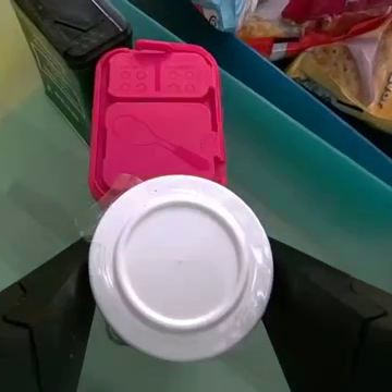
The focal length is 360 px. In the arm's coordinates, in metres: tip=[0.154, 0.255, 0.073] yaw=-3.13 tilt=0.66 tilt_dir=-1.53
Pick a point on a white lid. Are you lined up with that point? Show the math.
White lid: pixel (181, 264)
Going straight down, the gripper lands at: (180, 254)
Error right in the picture: about -0.003 m
Error up in the picture: about -0.006 m
Picture right, in the arm's axes = (cos(yaw), sin(yaw)) = (cos(-3.13), sin(-3.13)) = (-1.000, -0.012)
Picture up, in the arm's axes = (-sin(yaw), cos(yaw)) = (0.012, -1.000)
Move = error right * picture right + error up * picture up = -0.003 * (-1.000, -0.012) + (-0.006) * (0.012, -1.000) = (0.003, 0.006) m
Target = tip + move = (0.154, 0.255) + (0.003, 0.006) = (0.157, 0.261) m
Length of the move = sqrt(0.003^2 + 0.006^2) = 0.007 m
Lined up (within 0.02 m)? 0.007 < 0.02, so yes
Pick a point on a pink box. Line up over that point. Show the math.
Pink box: pixel (158, 114)
Going straight down, the gripper lands at: (180, 254)
Error right in the picture: about -0.006 m
Error up in the picture: about 0.053 m
Picture right, in the arm's axes = (cos(yaw), sin(yaw)) = (cos(-3.13), sin(-3.13)) = (-1.000, -0.012)
Picture up, in the arm's axes = (-sin(yaw), cos(yaw)) = (0.012, -1.000)
Move = error right * picture right + error up * picture up = -0.006 * (-1.000, -0.012) + 0.053 * (0.012, -1.000) = (0.007, -0.053) m
Target = tip + move = (0.154, 0.255) + (0.007, -0.053) = (0.161, 0.202) m
Length of the move = sqrt(0.007^2 + (-0.053)^2) = 0.053 m
Lined up already (within 0.02 m)? 0.053 >= 0.02, so no
